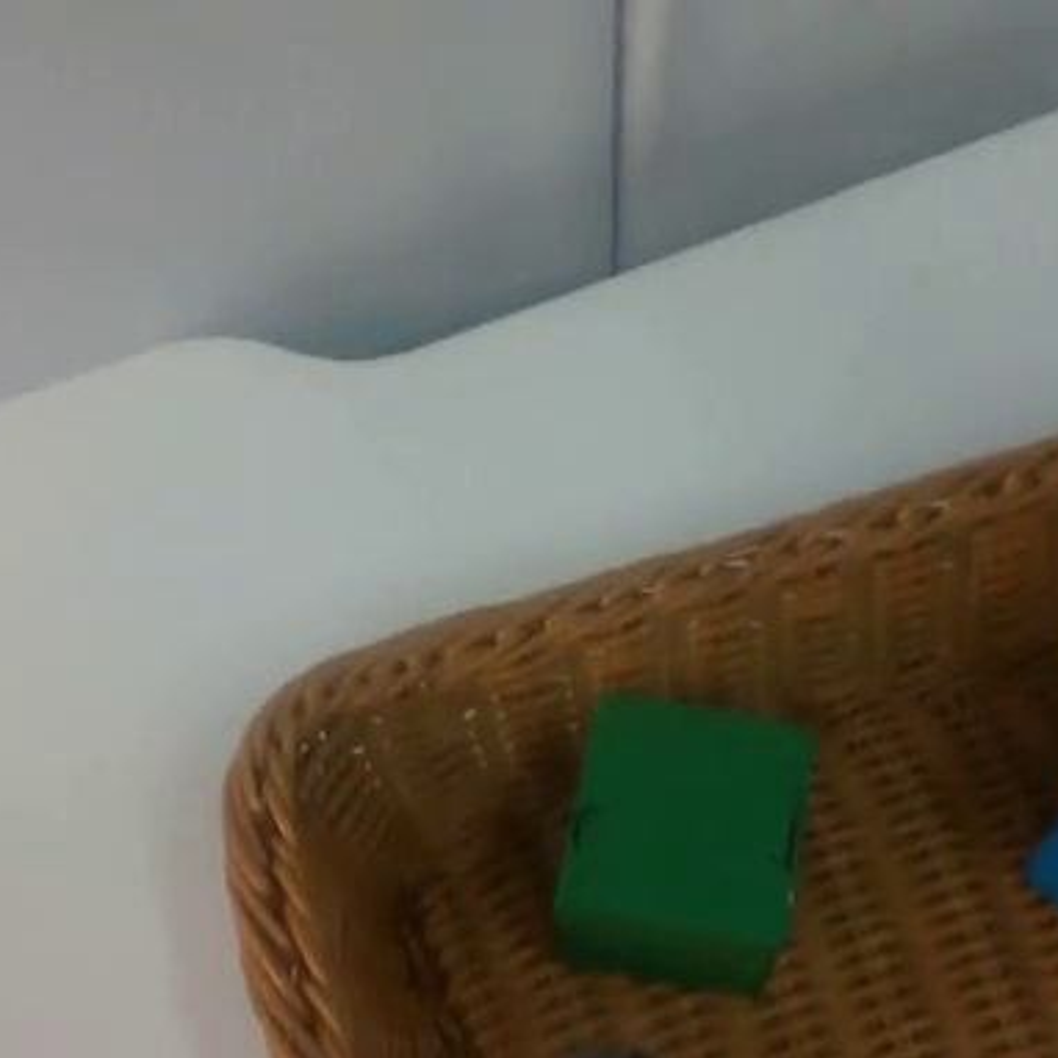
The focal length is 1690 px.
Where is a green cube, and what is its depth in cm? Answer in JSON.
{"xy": [685, 843], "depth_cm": 35.5}
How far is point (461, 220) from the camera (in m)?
0.49
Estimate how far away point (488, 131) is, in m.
0.46
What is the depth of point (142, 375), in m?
0.47
